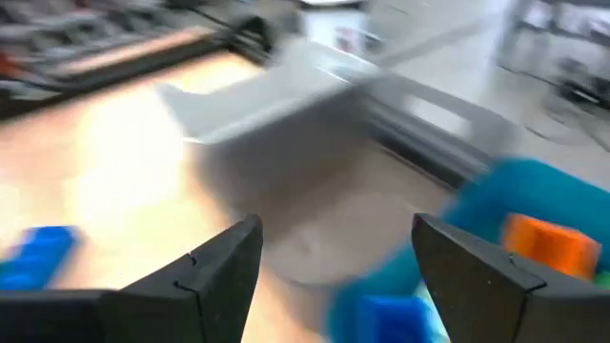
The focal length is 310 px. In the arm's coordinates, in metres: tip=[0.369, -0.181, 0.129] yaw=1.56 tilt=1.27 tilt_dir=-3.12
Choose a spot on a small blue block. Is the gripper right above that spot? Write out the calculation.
Small blue block: at (29, 271)
Where the gripper would land: (341, 312)
Gap right in the image ~ -0.231 m
Gap up in the image ~ 0.062 m
Image right, in the arm's axes = (cos(yaw), sin(yaw)) = (cos(1.56), sin(1.56)) = (0.011, 1.000)
Image up, in the arm's axes = (-sin(yaw), cos(yaw)) = (-1.000, 0.011)
Move = gap right * image right + gap up * image up = -0.231 * (0.011, 1.000) + 0.062 * (-1.000, 0.011) = (-0.065, -0.230) m
Goal = tip + move = (0.369, -0.181) + (-0.065, -0.230) = (0.304, -0.411) m
Length of the move = sqrt((-0.065)**2 + (-0.230)**2) = 0.239 m
Lined up (within 0.02 m)? 0.239 >= 0.02, so no
